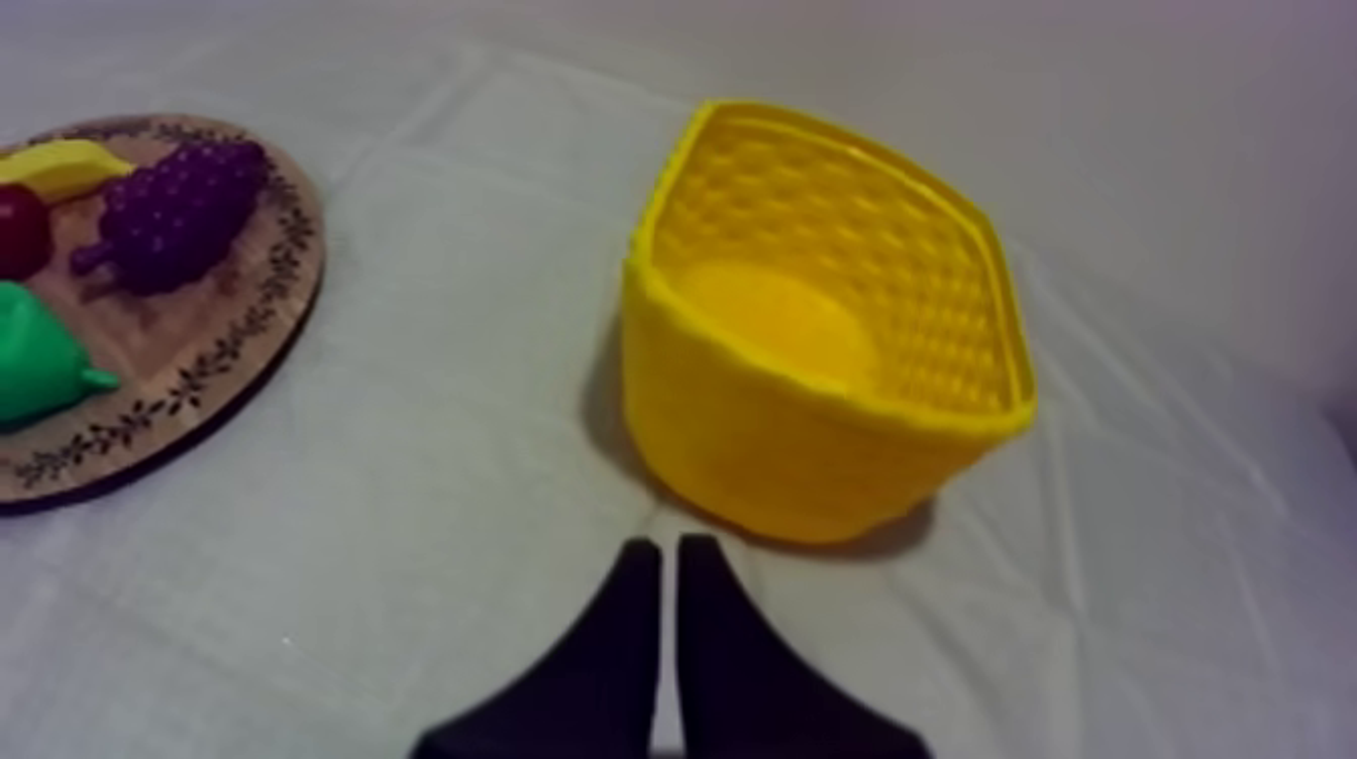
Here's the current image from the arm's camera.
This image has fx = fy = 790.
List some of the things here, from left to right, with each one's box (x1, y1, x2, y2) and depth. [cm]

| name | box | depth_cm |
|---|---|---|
| round wooden plate | [0, 115, 325, 513] | 30.5 |
| yellow toy banana | [0, 139, 135, 204] | 32.9 |
| purple toy grapes | [71, 141, 269, 295] | 31.0 |
| yellow basket | [622, 101, 1036, 543] | 46.2 |

